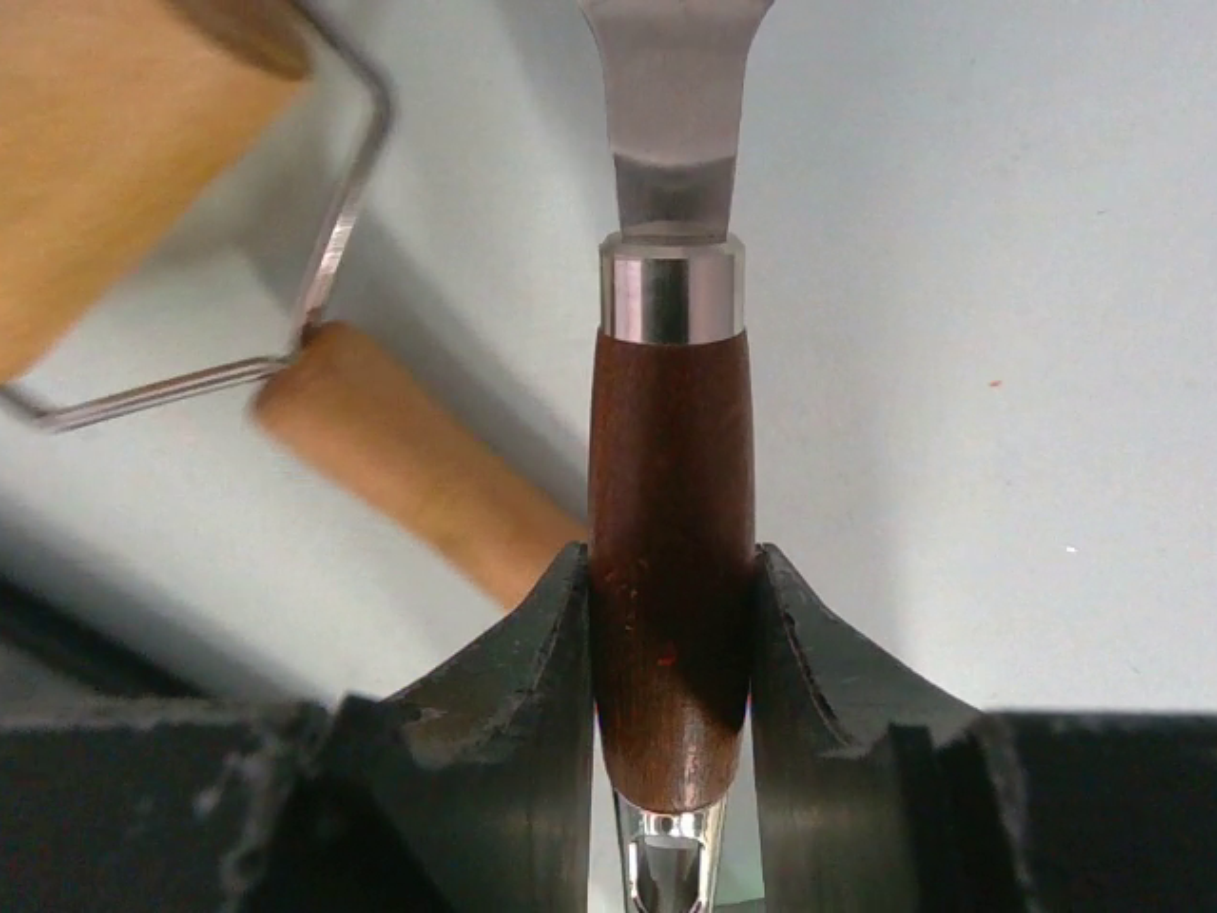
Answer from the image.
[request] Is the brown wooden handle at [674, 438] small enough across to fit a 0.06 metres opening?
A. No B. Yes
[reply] B.
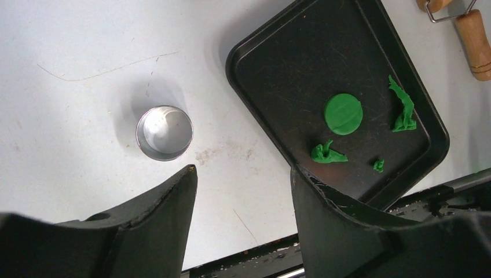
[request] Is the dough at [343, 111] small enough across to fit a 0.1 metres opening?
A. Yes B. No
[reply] A.
